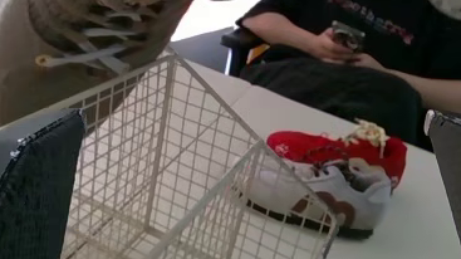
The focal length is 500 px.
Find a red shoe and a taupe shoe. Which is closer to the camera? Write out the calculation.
Red shoe: at (383, 151), depth ≈ 59.0 cm
Taupe shoe: at (60, 37), depth ≈ 23.5 cm
Comparison: 23.5 < 59.0
Closer to the camera: taupe shoe
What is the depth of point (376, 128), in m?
0.571
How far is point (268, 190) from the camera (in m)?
0.500
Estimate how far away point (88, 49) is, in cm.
24.1
